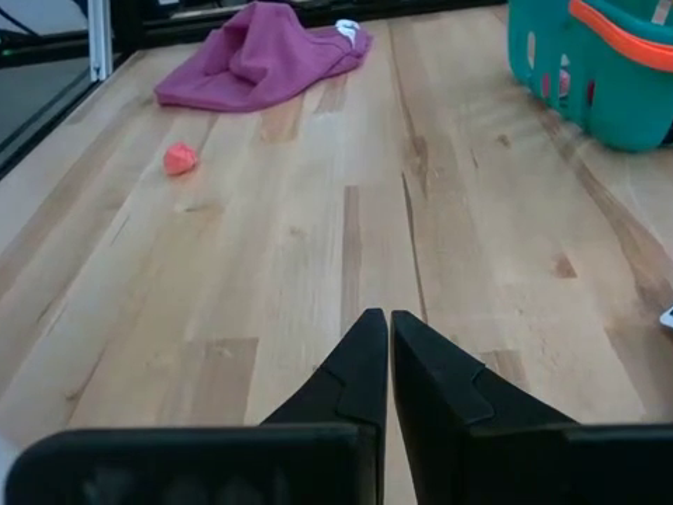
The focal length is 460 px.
Prompt: The spot at 276,199 — depth, in cm?
Response: 34.2

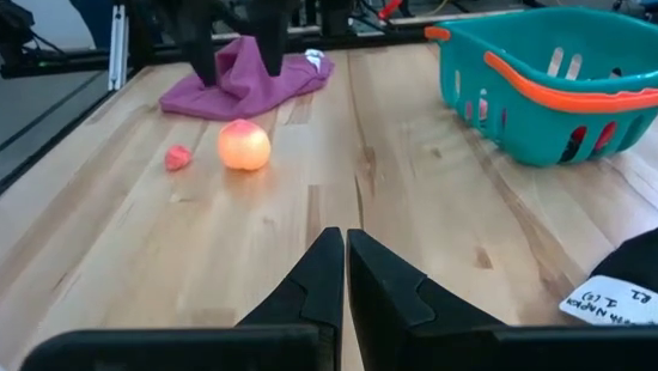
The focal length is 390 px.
Prompt: The spot at 59,188 — depth, in cm?
Response: 38.8

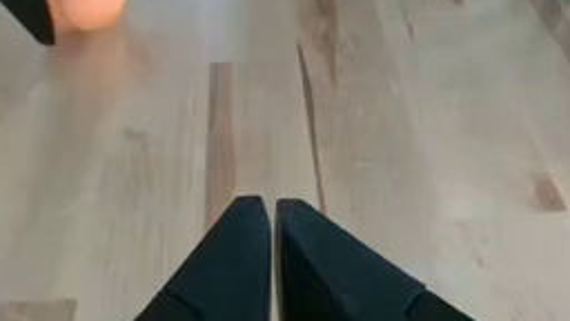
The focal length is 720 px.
Prompt: The spot at 119,319 — depth, in cm?
Response: 24.4

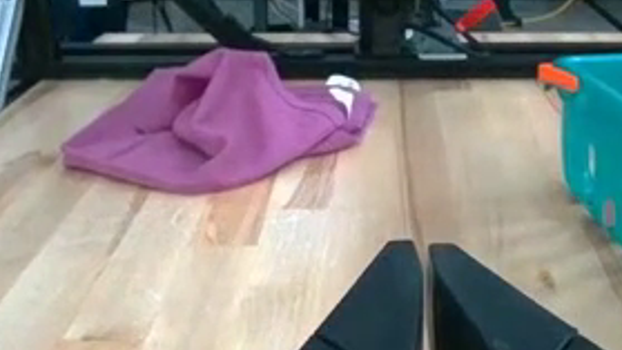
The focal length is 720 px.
Prompt: The spot at 117,39 — depth, in cm?
Response: 85.9

